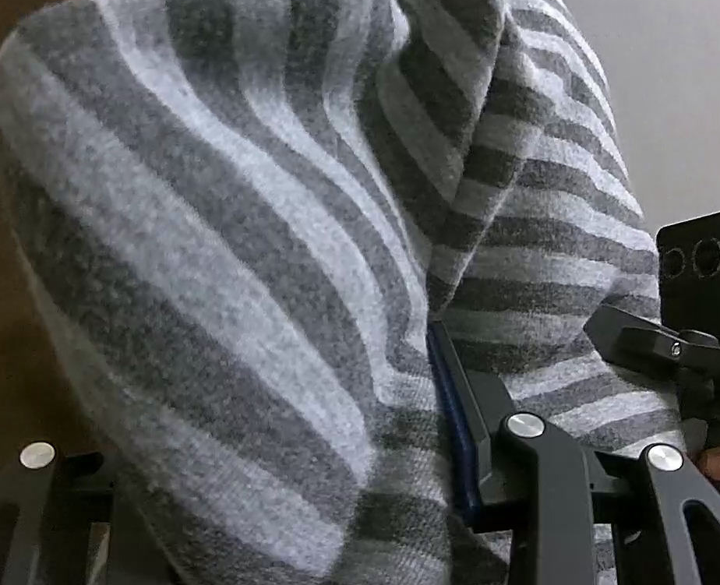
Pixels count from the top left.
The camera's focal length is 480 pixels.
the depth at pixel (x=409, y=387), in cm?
9.2 cm
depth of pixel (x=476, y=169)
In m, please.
0.106 m
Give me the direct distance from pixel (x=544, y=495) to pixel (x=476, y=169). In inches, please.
2.8 in
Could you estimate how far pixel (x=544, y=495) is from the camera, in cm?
7.0 cm
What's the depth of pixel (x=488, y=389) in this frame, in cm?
9.7 cm
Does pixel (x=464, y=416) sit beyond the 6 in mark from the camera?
no
